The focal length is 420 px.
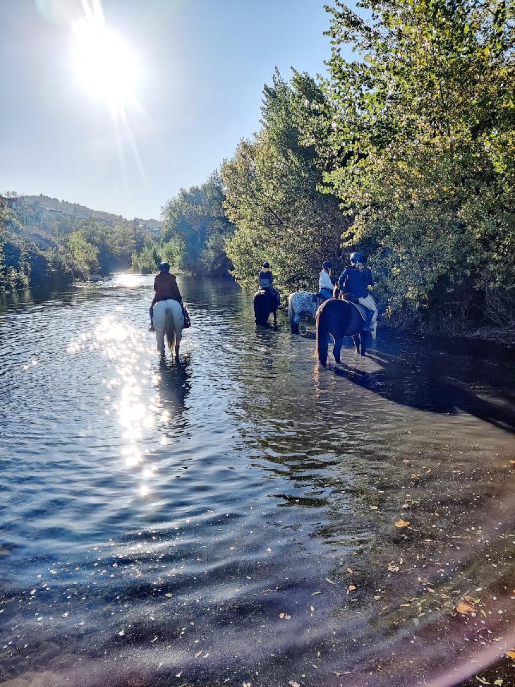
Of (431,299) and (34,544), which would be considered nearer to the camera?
(34,544)

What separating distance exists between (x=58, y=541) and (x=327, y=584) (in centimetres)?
299

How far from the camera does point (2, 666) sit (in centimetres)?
307

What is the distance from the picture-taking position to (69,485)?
6031mm

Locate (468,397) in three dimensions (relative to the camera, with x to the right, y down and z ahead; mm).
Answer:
(4429, 1133, 8828)

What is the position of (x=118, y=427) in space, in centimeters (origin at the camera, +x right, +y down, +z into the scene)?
(-270, 163, 816)

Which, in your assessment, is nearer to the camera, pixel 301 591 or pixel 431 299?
pixel 301 591

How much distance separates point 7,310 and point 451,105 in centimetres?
3046

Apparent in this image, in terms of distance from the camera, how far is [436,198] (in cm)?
1309

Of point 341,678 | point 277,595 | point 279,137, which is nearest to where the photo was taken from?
point 341,678

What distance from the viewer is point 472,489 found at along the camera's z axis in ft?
17.1

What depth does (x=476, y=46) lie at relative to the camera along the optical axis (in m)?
11.9

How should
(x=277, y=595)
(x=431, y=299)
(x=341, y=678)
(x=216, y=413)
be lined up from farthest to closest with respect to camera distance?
(x=431, y=299), (x=216, y=413), (x=277, y=595), (x=341, y=678)

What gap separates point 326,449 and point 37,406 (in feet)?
21.9

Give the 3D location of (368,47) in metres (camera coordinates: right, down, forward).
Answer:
(3.62, -9.63, 13.73)

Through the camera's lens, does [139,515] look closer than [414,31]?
Yes

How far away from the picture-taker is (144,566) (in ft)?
13.7

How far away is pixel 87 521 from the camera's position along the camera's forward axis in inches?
200

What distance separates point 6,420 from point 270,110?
2527 centimetres

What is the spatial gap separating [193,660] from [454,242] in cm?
1311

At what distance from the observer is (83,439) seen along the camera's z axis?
767 centimetres

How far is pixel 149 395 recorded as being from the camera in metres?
10.1

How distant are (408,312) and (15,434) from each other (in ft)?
48.4
